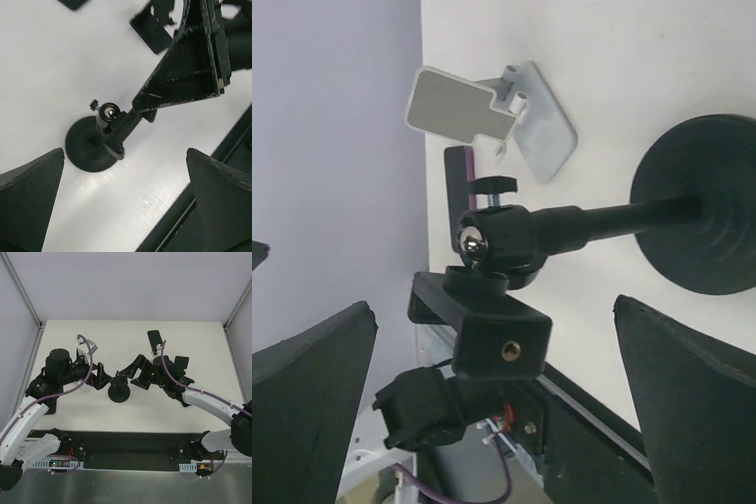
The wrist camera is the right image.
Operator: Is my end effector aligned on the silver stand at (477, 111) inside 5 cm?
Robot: No
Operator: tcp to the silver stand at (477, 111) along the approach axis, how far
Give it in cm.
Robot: Around 24 cm forward.
